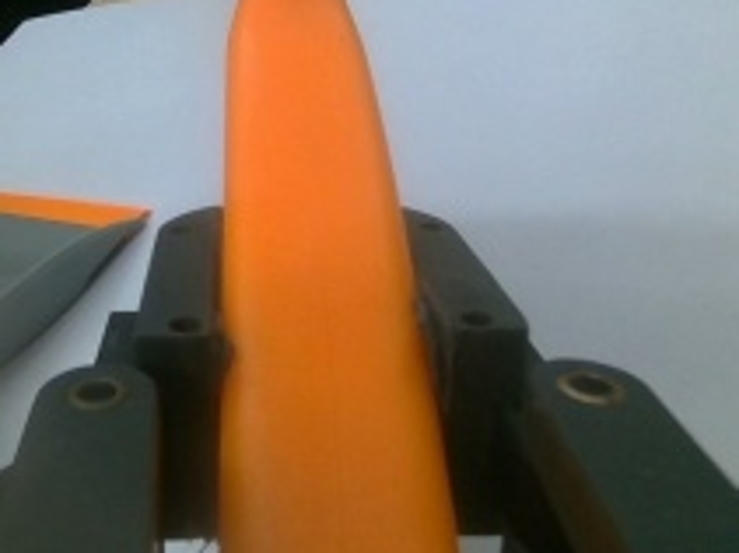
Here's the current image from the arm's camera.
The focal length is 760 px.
**Question:** How far away from the viewer does the surface at column 320, row 425 sit?
A. 151 millimetres
B. 75 millimetres
**Answer:** B

**Question:** How far away from the viewer does the surface at column 583, row 421 sit?
A. 112 millimetres
B. 69 millimetres
**Answer:** B

**Question:** How far away from the viewer does the surface at column 394, row 155 sit?
A. 72 millimetres
B. 458 millimetres
C. 247 millimetres
D. 133 millimetres
**Answer:** C

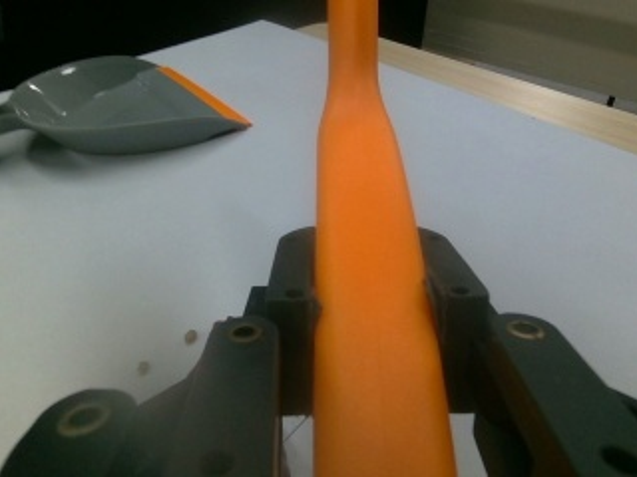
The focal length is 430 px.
**Question:** How far away from the viewer does the handle located at column 369, row 261 sit?
A. 124 millimetres
B. 87 millimetres
**Answer:** B

**Question:** How far away from the viewer does the surface at column 186, row 318 sit?
A. 379 millimetres
B. 200 millimetres
**Answer:** B

**Question:** How far away from the viewer does the surface at column 174, row 116 sit?
A. 2463 millimetres
B. 1298 millimetres
C. 684 millimetres
D. 360 millimetres
**Answer:** D

